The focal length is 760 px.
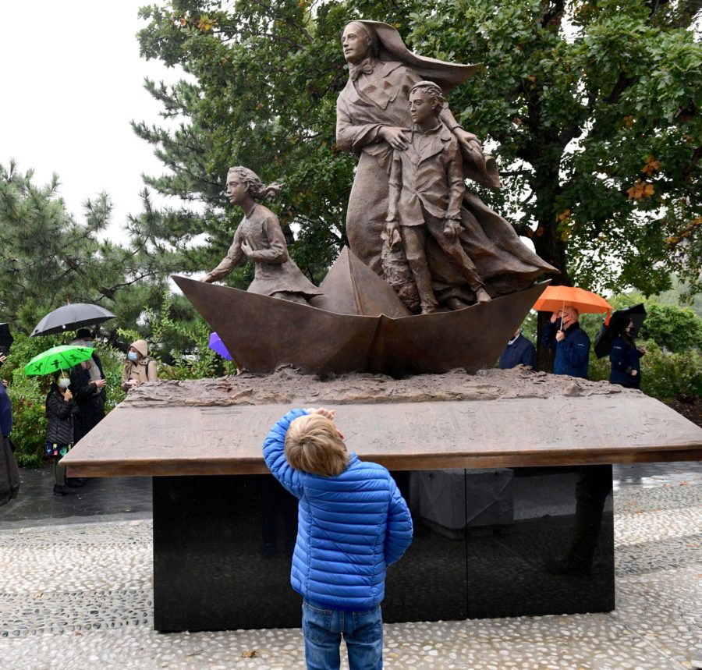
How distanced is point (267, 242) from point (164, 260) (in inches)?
368

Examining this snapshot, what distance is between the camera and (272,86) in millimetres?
11484

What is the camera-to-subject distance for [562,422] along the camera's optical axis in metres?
3.84

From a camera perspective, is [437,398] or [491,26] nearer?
[437,398]

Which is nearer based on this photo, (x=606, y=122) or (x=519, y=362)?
(x=519, y=362)

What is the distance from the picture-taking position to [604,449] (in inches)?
142

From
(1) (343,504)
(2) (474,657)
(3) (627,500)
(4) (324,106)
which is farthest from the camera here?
(4) (324,106)

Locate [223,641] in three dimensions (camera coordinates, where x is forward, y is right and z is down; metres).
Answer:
(3.70, -0.62, 1.50)

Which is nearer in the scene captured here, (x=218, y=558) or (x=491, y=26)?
(x=218, y=558)

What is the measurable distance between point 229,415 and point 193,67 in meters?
9.63

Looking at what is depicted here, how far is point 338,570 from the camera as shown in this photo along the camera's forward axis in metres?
2.50

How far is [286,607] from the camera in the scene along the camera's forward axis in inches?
152

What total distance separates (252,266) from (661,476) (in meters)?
6.85

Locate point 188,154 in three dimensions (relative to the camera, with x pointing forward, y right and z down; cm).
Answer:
(1561, -335, -373)

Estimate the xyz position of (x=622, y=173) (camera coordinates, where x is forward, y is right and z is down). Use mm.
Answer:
(9055, 3248, -1929)

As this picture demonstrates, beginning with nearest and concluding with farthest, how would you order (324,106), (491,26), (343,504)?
1. (343,504)
2. (491,26)
3. (324,106)

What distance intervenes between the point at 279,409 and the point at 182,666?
127cm

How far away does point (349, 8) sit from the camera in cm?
1039

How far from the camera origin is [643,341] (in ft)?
71.6

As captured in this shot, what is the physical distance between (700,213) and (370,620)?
9.04 metres

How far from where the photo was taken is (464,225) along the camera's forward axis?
5.05 m

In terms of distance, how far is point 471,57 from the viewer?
8.73 meters

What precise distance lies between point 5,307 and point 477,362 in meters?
10.7
